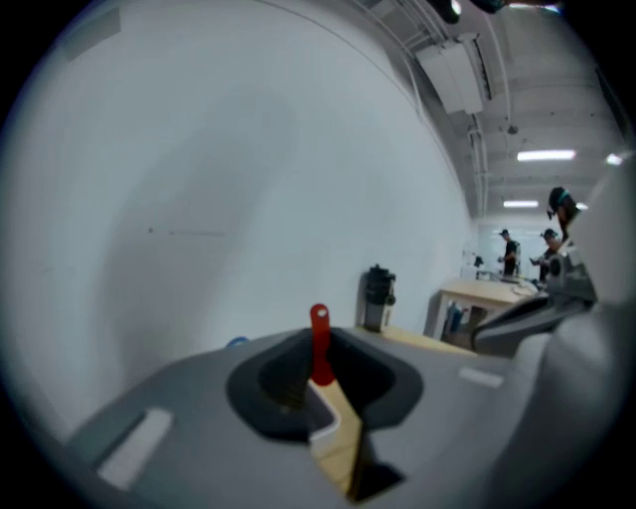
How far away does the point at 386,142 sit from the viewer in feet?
1.62

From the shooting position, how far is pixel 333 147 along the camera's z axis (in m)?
0.35

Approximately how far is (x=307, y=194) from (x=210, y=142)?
0.724 ft

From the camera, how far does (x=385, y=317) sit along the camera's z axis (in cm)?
38.0

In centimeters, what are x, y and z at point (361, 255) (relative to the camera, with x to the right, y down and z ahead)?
(12.5, 0.4, 43.6)

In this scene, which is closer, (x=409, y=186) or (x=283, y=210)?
(x=283, y=210)

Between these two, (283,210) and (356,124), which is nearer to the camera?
(283,210)

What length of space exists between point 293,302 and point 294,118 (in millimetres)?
431

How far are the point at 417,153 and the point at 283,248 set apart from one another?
3.188 feet

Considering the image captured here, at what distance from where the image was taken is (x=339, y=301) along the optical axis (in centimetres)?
39.8

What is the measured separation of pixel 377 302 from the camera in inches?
15.62

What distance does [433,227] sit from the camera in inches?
33.58

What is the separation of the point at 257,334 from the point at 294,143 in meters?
0.42

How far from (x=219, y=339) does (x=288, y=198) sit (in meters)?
0.31

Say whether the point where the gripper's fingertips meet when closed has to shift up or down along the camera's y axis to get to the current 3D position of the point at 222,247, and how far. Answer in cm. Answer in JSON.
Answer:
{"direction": "up", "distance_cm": 6.7}

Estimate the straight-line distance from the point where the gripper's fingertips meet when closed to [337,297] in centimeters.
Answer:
29.3

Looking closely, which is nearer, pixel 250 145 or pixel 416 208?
pixel 250 145

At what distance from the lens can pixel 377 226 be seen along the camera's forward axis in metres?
0.47

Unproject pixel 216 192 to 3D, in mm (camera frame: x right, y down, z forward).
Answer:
(-177, -107, 217)

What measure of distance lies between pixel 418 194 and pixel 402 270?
0.44 metres

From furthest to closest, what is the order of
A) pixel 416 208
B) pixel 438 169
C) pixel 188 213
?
pixel 438 169
pixel 416 208
pixel 188 213

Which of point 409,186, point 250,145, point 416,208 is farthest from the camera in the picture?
point 416,208

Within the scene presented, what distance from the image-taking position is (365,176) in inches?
16.77

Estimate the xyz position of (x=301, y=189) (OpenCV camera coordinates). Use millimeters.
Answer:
(-39, -143, 310)

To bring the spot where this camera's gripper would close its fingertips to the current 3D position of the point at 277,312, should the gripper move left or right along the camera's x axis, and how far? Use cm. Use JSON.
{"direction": "left", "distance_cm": 9.6}

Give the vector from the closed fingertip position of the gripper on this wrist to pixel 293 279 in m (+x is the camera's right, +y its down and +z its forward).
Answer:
(-0.063, 0.001, 0.206)

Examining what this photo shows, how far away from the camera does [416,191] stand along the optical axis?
0.67 metres
